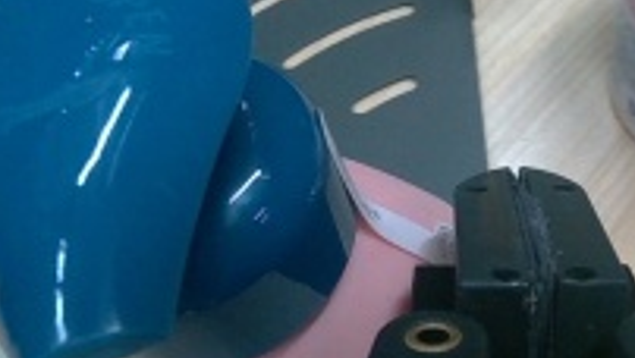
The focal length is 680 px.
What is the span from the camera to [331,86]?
0.858 ft

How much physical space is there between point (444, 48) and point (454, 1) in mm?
26

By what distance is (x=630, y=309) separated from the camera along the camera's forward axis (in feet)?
0.250

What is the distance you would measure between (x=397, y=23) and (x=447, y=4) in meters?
0.021

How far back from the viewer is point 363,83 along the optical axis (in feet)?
0.845

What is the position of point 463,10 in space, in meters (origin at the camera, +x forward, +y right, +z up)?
(0.264, 0.057, 0.066)

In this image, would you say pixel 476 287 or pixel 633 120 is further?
pixel 633 120

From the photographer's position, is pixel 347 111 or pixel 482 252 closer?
pixel 482 252

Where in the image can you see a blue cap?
(80, 146)

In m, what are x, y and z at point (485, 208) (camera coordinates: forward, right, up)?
(0.101, 0.026, -0.005)

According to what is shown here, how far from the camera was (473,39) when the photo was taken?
0.834 feet

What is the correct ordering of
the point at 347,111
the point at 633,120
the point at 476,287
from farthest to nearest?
1. the point at 347,111
2. the point at 633,120
3. the point at 476,287

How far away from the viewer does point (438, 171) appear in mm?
224

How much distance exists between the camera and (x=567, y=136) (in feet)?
0.719

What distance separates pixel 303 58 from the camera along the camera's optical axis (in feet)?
0.906

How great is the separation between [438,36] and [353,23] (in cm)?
3.7

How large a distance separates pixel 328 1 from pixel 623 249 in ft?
0.532

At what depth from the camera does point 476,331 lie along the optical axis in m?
0.073
